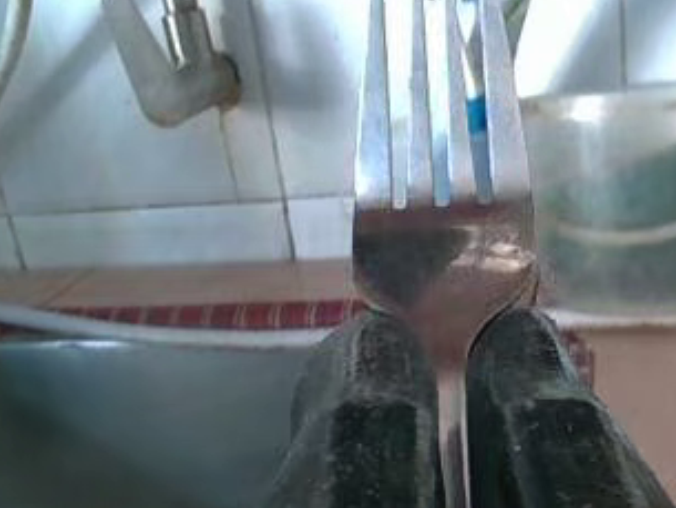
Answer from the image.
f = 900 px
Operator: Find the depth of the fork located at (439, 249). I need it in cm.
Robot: Depth: 10.6 centimeters.
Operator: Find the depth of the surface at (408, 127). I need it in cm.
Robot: Depth: 12.2 centimeters.
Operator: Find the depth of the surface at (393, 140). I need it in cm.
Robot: Depth: 11.8 centimeters.
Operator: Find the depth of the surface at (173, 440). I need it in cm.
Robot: Depth: 49.0 centimeters.
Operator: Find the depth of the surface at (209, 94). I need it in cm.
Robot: Depth: 46.8 centimeters.
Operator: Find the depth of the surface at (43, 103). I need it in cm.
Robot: Depth: 54.4 centimeters.
